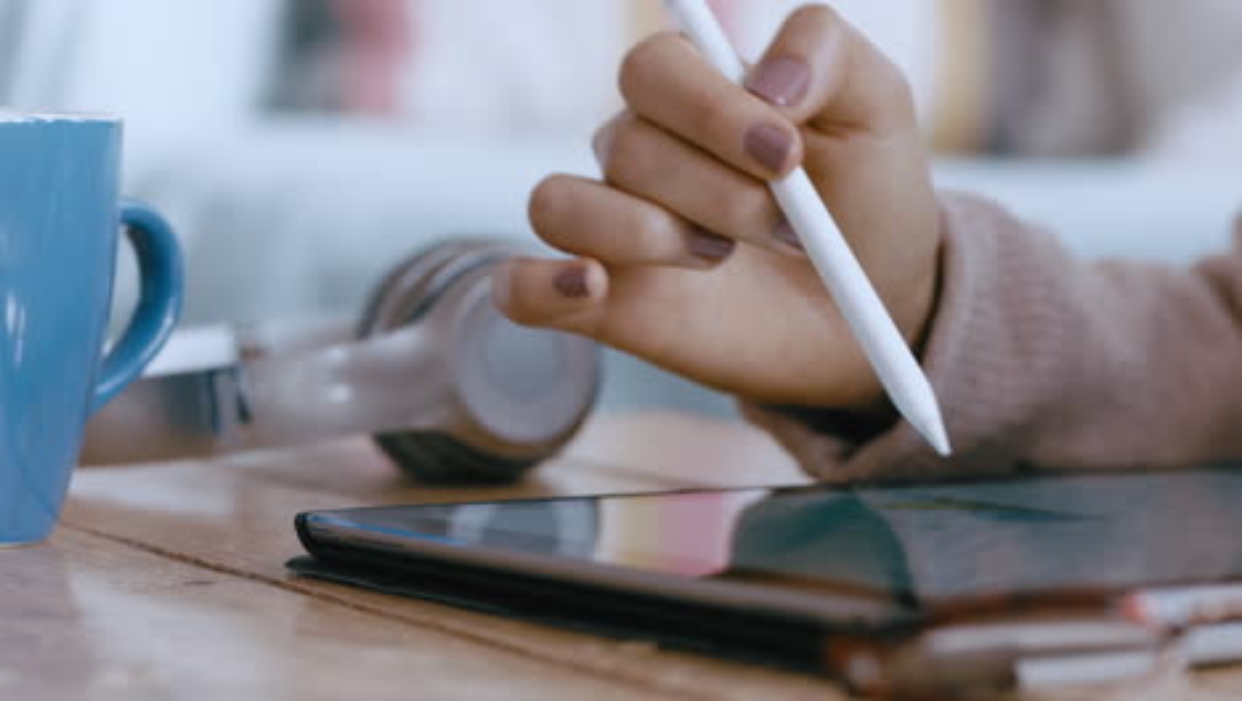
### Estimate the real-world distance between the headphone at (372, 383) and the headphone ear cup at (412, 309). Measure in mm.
28 millimeters

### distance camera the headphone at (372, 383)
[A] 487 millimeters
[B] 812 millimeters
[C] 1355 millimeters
B

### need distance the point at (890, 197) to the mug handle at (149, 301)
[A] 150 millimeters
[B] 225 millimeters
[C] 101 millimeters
B

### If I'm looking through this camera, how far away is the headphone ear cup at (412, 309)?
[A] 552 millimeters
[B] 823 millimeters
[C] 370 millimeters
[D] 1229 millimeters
B

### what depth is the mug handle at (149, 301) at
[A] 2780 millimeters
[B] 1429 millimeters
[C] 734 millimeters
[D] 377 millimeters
C

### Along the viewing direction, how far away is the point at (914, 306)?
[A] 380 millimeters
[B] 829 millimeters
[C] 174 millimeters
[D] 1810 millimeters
B

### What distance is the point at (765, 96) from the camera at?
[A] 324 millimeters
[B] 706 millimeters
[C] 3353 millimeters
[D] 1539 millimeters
B

